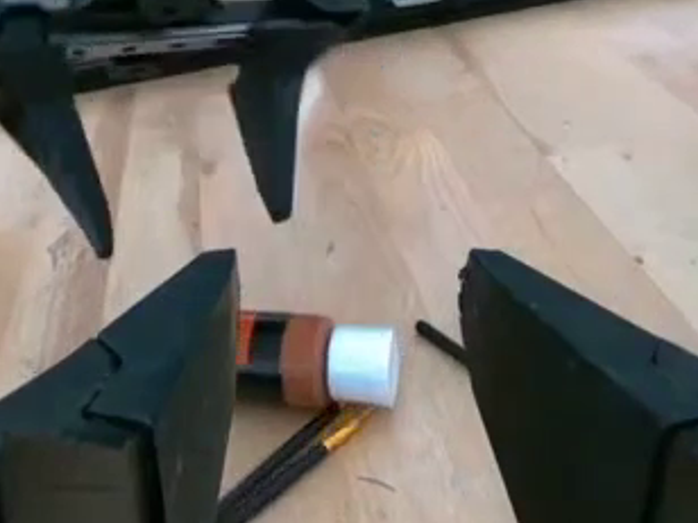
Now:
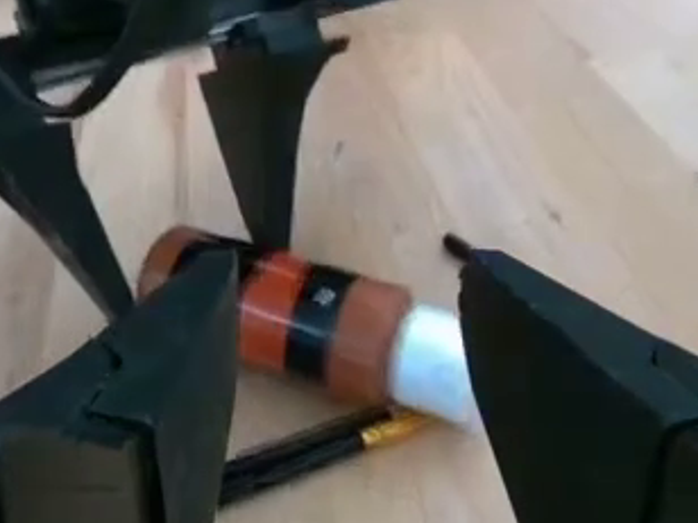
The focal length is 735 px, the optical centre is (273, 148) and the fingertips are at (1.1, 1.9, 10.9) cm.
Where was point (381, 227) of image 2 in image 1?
[365, 316]
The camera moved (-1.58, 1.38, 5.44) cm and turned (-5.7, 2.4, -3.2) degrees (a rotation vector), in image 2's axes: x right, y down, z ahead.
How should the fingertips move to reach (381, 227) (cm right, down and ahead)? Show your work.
In image 1: (365, 316)
Lens distortion: small
Without the rotation = (365, 316) rotated by (5.7, -2.4, 3.2) degrees = (325, 244)
Disparity in x = 325 - 381 = -56 px
Pixels from centre = 325 - 273 = 52 px
Depth = (focal length * move right - pixels from centre * move ahead) / disparity = (735 * (-1.58) - 52 * 5.44) / (-56) = (-1161.3 - 282.88) / (-56) = -1444.18 / (-56) = 25.8 cm
Right of the camera = (x - centre x) * depth / focal length = (381 - 273) * 25.8 / 735 = 3.8 cm
Down from the camera = (y - centre y) * depth / focal length = (227 - 148) * 25.8 / 735 = 2.8 cm
From the fingertips = (right, down, depth) - fingertips = (3.8, 2.8, 25.8) - (1.1, 1.9, 10.9) = (2.7, 0.9, 14.9) cm
If I closed now, would that point be between the fingertips? no
